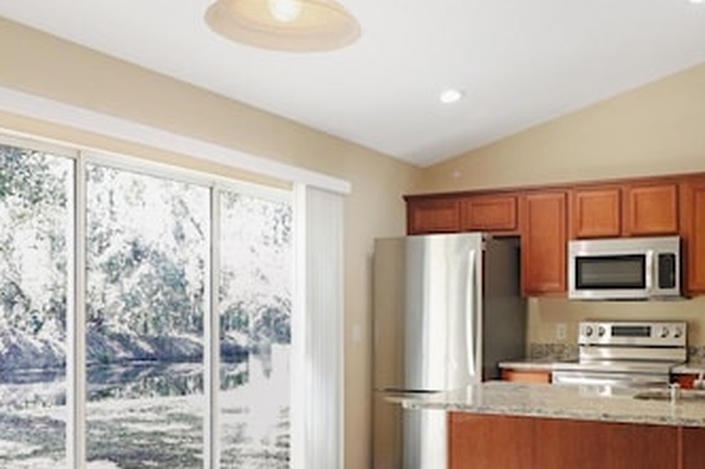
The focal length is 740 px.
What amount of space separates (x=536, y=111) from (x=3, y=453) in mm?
4054

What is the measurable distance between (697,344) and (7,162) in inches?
170

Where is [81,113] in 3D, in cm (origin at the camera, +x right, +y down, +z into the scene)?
(-118, -52, 360)

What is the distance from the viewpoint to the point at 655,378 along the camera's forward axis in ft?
15.0

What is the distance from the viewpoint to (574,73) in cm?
491

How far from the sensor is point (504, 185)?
588 cm

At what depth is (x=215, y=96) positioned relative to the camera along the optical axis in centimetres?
440

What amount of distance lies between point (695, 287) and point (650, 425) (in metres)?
2.43

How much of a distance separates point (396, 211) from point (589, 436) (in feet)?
11.1

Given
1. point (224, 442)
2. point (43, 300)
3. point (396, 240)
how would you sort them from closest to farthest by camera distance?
point (43, 300)
point (224, 442)
point (396, 240)

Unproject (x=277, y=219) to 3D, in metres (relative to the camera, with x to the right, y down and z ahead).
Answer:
(-0.47, -0.08, 5.01)

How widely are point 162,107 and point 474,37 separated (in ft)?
5.57

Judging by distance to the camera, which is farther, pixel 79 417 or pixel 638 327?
pixel 638 327

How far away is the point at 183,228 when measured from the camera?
4377 millimetres

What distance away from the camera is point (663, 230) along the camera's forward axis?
192 inches

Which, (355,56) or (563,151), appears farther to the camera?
(563,151)

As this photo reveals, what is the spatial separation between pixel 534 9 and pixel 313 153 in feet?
5.95

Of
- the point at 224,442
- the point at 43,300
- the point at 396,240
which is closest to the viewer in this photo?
the point at 43,300

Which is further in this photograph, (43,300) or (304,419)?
(304,419)

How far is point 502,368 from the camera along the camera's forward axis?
525cm

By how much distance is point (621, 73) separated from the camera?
5.06 meters

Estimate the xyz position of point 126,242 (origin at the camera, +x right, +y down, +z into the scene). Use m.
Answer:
(-1.14, 0.06, 4.05)

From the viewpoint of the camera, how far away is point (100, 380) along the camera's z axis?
3853mm
